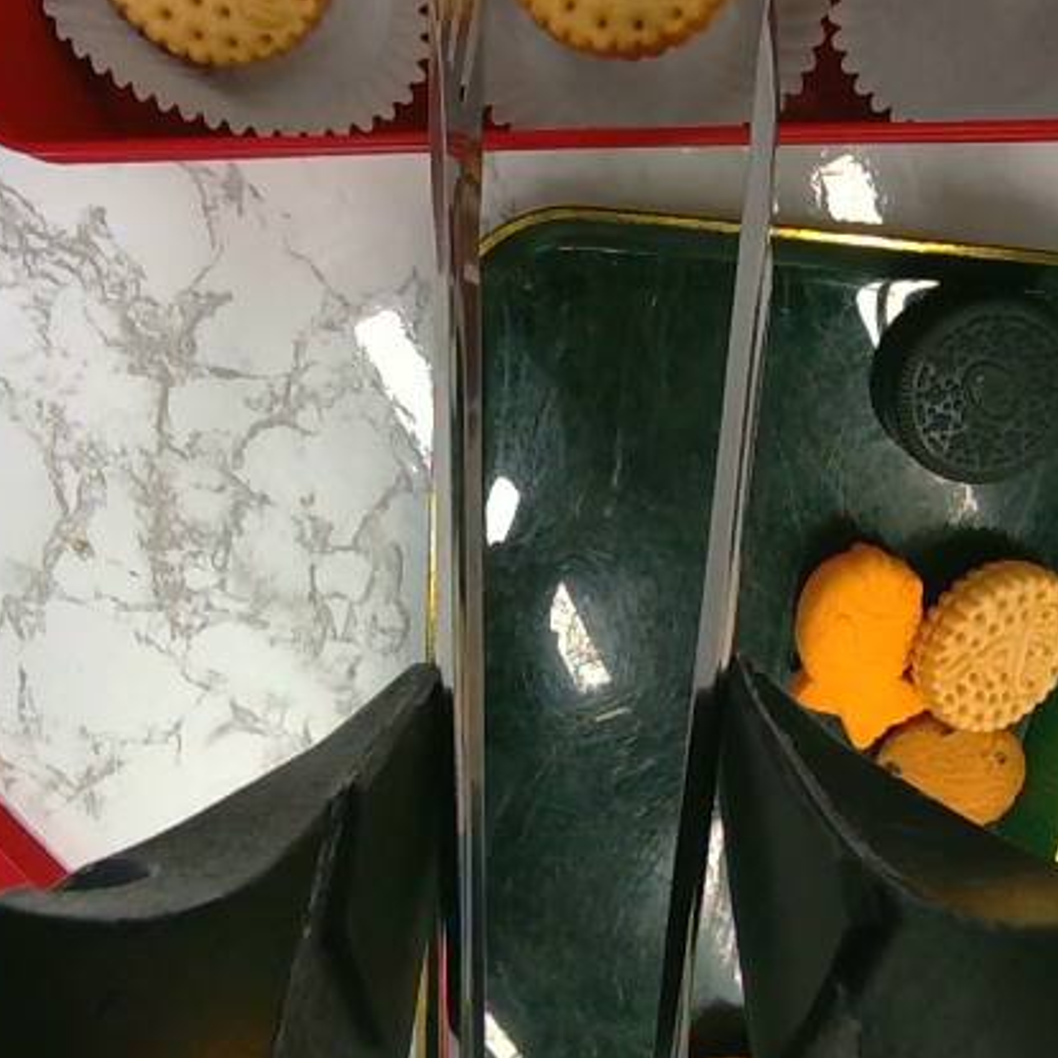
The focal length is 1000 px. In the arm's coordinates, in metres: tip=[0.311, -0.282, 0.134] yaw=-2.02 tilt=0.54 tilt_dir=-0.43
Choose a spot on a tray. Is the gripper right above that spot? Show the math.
Tray: at (608, 307)
Going straight down, the gripper lands at: (590, 471)
Offset right in the image ≈ 0.004 m
Offset up in the image ≈ 0.042 m
Image right, in the arm's axes = (cos(yaw), sin(yaw)) = (cos(-2.02), sin(-2.02)) = (-0.434, -0.901)
Image up, in the arm's axes = (-sin(yaw), cos(yaw)) = (0.901, -0.434)
Move = offset right * image right + offset up * image up = 0.004 * (-0.434, -0.901) + 0.042 * (0.901, -0.434) = (0.036, -0.022) m
Target = tip + move = (0.311, -0.282) + (0.036, -0.022) = (0.347, -0.304) m
Distance to move = sqrt(0.036^2 + (-0.022)^2) = 0.042 m
Lined up (within 0.02 m)? 0.042 >= 0.02, so no
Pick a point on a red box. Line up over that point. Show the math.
Red box: at (29, 93)
Going straight down, the gripper lands at: (590, 471)
Offset right in the image ≈ -0.106 m
Offset up in the image ≈ 0.089 m
Image right, in the arm's axes = (cos(yaw), sin(yaw)) = (cos(-2.02), sin(-2.02)) = (-0.434, -0.901)
Image up, in the arm's axes = (-sin(yaw), cos(yaw)) = (0.901, -0.434)
Move = offset right * image right + offset up * image up = -0.106 * (-0.434, -0.901) + 0.089 * (0.901, -0.434) = (0.126, 0.057) m
Target = tip + move = (0.311, -0.282) + (0.126, 0.057) = (0.437, -0.225) m
Distance to move = sqrt(0.126^2 + 0.057^2) = 0.138 m
Lined up before moving (within 0.02 m)? 0.138 >= 0.02, so no
